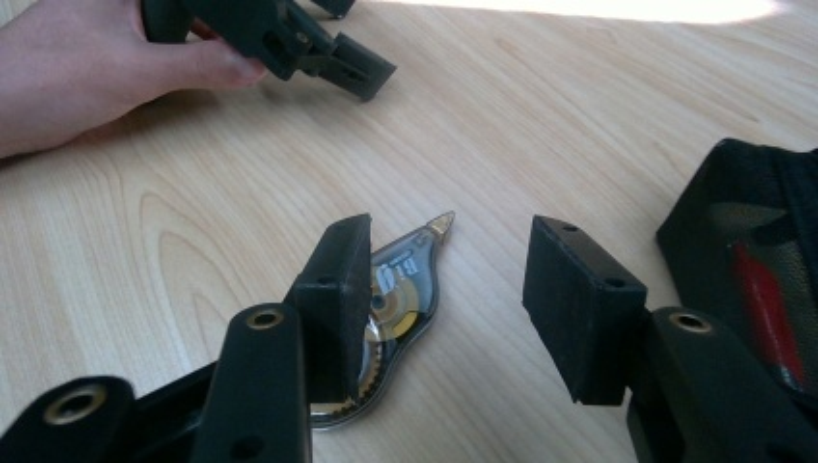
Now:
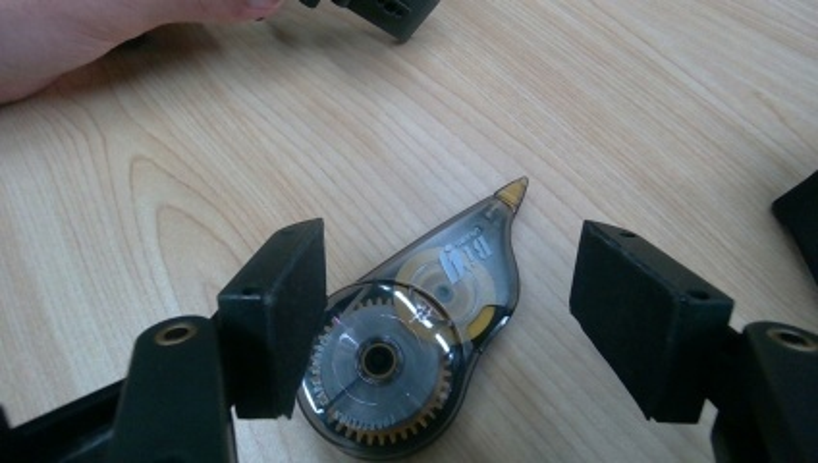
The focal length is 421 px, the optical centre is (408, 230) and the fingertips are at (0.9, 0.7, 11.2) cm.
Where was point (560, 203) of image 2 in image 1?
[484, 232]
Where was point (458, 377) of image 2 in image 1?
[383, 366]
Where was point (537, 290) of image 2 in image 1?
[458, 302]
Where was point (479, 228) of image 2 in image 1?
[410, 251]
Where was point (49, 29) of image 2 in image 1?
[86, 98]
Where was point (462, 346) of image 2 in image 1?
[386, 342]
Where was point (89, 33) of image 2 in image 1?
[116, 100]
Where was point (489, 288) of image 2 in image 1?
[413, 298]
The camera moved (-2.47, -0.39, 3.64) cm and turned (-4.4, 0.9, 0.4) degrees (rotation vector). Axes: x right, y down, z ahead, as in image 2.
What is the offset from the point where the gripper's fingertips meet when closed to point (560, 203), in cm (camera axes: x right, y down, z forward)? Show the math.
Match in image 1: (484, 232)
Lens distortion: small
Corrected for the turn = (484, 232) rotated by (4.4, -0.9, -0.4) degrees = (477, 199)
Shift in x = 477 - 560 = -83 px
Pixels from centre = 477 - 408 = 69 px
Depth = (focal length · move right - pixels from centre · move ahead) / shift = (421 · (-2.47) - 69 · 3.64) / (-83) = (-1039.87 - 251.16) / (-83) = -1291.03 / (-83) = 15.6 cm
Right of the camera = (x - centre x) · depth / focal length = (560 - 408) · 15.6 / 421 = 5.6 cm
Down from the camera = (y - centre y) · depth / focal length = (203 - 230) · 15.6 / 421 = -1.0 cm
Offset = (right, down, depth) - fingertips = (5.6, -1.0, 15.6) - (0.9, 0.7, 11.2) = (4.7, -1.7, 4.4) cm
Would closing now pinch that exact spot? no
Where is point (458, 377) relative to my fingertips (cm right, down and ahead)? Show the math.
Match in image 1: (383, 366)
Lens distortion: small
Corrected for the turn = (383, 366) rotated by (4.4, -0.9, -0.4) degrees = (378, 331)
Shift in x = 378 - 458 = -80 px
Pixels from centre = 378 - 408 = -30 px
Depth = (focal length · move right - pixels from centre · move ahead) / shift = (421 · (-2.47) - (-30) · 3.64) / (-80) = (-1039.87 - (-109.2)) / (-80) = -930.67 / (-80) = 11.6 cm
Right of the camera = (x - centre x) · depth / focal length = (458 - 408) · 11.6 / 421 = 1.4 cm
Down from the camera = (y - centre y) · depth / focal length = (377 - 230) · 11.6 / 421 = 4.1 cm
Offset = (right, down, depth) - fingertips = (1.4, 4.1, 11.6) - (0.9, 0.7, 11.2) = (0.5, 3.4, 0.4) cm
Would closing now pinch that exact spot? no
